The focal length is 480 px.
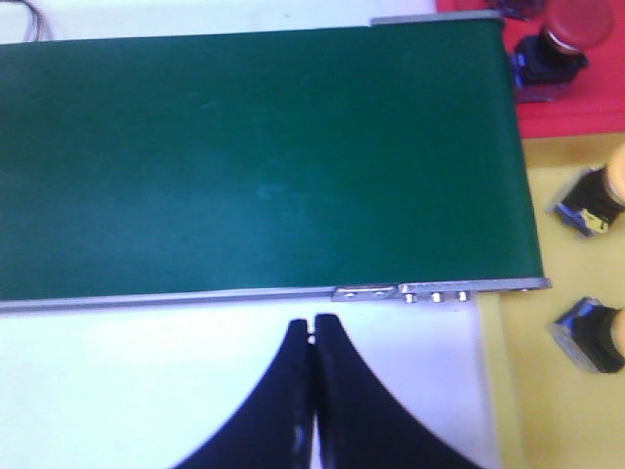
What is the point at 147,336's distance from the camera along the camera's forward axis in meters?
0.31

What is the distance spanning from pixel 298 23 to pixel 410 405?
0.28 meters

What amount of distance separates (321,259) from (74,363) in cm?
17.9

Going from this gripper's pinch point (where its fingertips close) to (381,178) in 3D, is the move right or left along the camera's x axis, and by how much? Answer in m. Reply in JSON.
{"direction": "right", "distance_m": 0.036}

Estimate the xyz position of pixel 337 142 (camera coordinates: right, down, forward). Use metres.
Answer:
(0.015, -0.045, 0.265)

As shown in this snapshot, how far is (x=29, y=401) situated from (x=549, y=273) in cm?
34.1

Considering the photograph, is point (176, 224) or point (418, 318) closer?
point (176, 224)

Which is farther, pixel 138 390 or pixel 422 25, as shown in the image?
pixel 138 390

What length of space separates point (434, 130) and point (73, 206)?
19.8 cm

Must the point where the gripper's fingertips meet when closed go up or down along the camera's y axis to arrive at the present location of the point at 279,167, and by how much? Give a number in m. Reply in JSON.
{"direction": "up", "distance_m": 0.062}

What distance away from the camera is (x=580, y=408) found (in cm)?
29.9

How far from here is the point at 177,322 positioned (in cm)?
31.3

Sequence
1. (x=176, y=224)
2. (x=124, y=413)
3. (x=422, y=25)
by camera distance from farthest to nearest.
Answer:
(x=124, y=413) → (x=422, y=25) → (x=176, y=224)

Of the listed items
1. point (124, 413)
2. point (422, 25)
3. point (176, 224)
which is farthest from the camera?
point (124, 413)

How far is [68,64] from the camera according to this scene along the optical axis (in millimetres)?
272

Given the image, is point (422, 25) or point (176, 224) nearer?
point (176, 224)

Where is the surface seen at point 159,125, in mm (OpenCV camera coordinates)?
(-82, -54, 266)

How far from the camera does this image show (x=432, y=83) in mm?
273

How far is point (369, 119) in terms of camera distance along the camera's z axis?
0.27m

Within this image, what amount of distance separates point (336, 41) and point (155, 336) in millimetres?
213

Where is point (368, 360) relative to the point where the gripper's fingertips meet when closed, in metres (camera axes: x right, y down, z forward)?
(0.035, 0.056, 0.193)

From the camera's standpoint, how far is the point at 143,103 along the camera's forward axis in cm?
26.8

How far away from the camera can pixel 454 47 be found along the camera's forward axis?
0.28 meters

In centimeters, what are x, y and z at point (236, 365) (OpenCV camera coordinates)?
(-4.6, 9.1, 30.8)

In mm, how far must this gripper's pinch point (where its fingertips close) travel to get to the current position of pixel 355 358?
26

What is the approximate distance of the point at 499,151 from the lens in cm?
26.6

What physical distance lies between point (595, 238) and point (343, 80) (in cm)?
20.0
